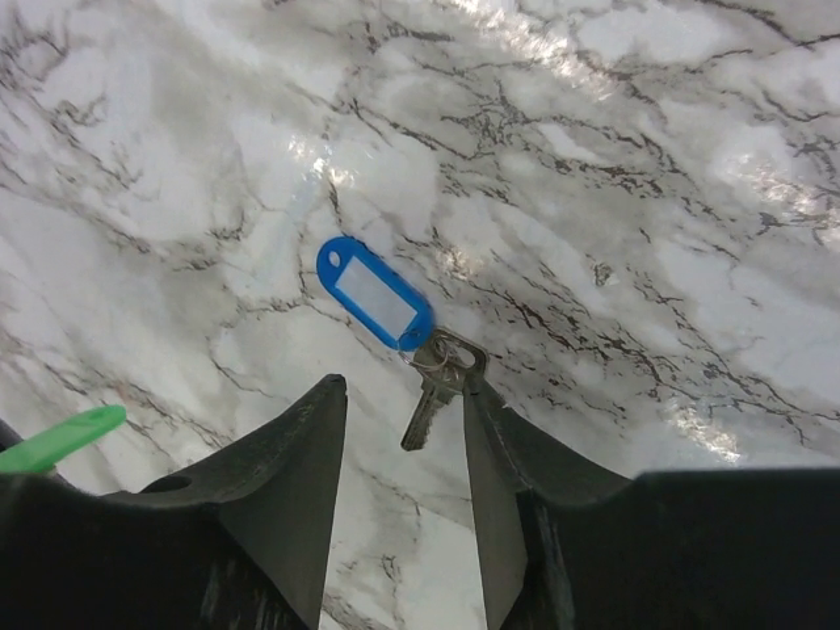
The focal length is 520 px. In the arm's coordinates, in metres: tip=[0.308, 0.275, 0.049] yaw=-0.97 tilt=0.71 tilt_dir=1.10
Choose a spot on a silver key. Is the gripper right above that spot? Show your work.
Silver key: at (441, 386)
Spot straight below the gripper: (440, 352)
Error right in the picture ≈ 0.000 m
Error up in the picture ≈ -0.012 m
Picture right, in the arm's axes = (cos(yaw), sin(yaw)) = (cos(-0.97), sin(-0.97)) = (0.565, -0.825)
Picture up, in the arm's axes = (-sin(yaw), cos(yaw)) = (0.825, 0.565)
Move = error right * picture right + error up * picture up = 0.000 * (0.565, -0.825) + (-0.012) * (0.825, 0.565) = (-0.010, -0.007) m
Goal = tip + move = (0.308, 0.275) + (-0.010, -0.007) = (0.298, 0.268) m
Distance to move = sqrt((-0.010)^2 + (-0.007)^2) = 0.012 m
Lined up (within 0.02 m)? 0.012 < 0.02, so yes
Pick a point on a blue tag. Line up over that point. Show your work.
Blue tag: at (355, 274)
Spot straight below the gripper: (440, 352)
Error right in the picture ≈ -0.031 m
Error up in the picture ≈ 0.026 m
Picture right, in the arm's axes = (cos(yaw), sin(yaw)) = (cos(-0.97), sin(-0.97)) = (0.565, -0.825)
Picture up, in the arm's axes = (-sin(yaw), cos(yaw)) = (0.825, 0.565)
Move = error right * picture right + error up * picture up = -0.031 * (0.565, -0.825) + 0.026 * (0.825, 0.565) = (0.004, 0.040) m
Goal = tip + move = (0.308, 0.275) + (0.004, 0.040) = (0.312, 0.315) m
Distance to move = sqrt(0.004^2 + 0.040^2) = 0.040 m
Lined up already (within 0.02 m)? 0.040 >= 0.02, so no
